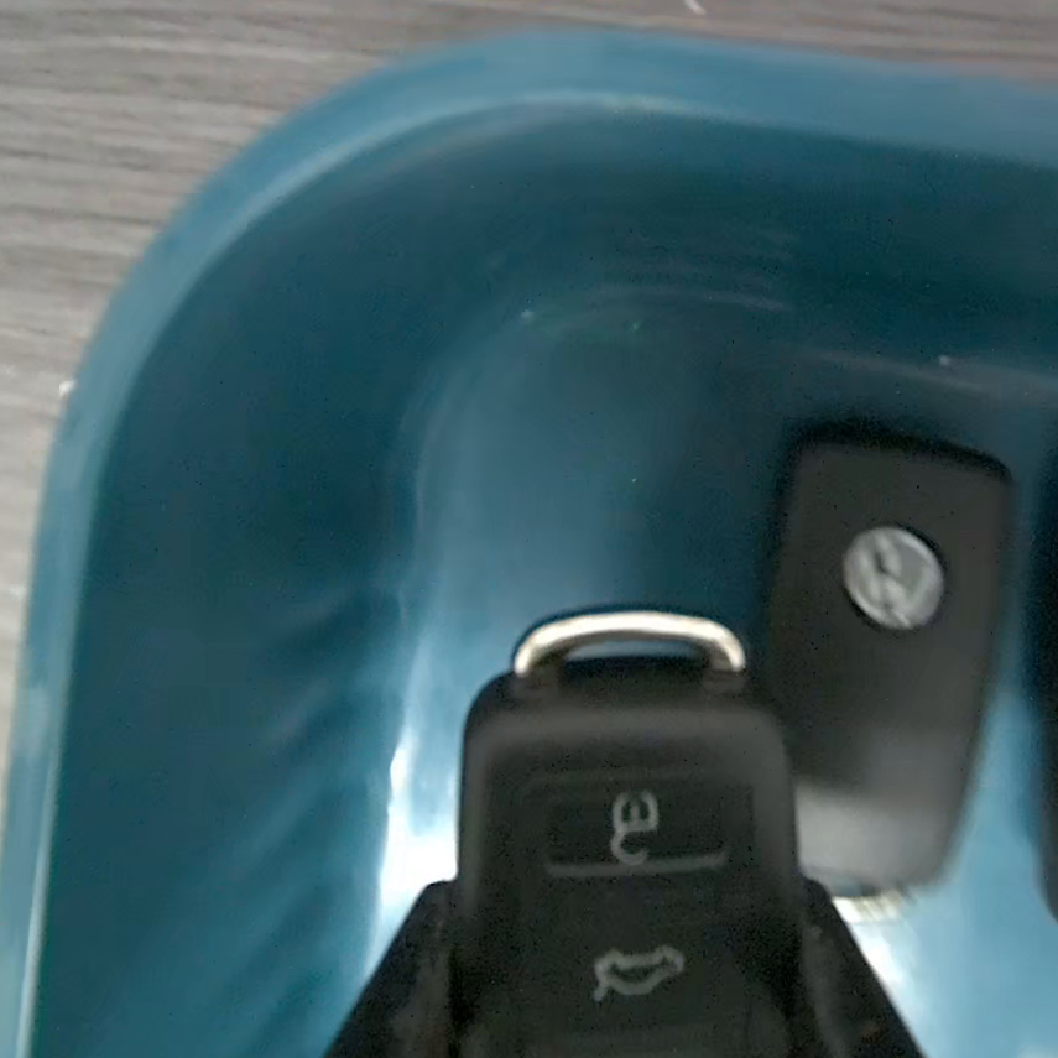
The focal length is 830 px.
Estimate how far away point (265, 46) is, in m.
0.137
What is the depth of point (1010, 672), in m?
0.126
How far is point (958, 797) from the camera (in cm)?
11.2
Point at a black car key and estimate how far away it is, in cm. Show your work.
Location: (629, 896)
Endpoints: (454, 897), (804, 897)
Span in the image = 804 - 454 = 350 px
Actual span ≈ 3.3 cm
Depth = focal length · actual span / span in the image = 830 · 3.3 / 350 = 7.8 cm
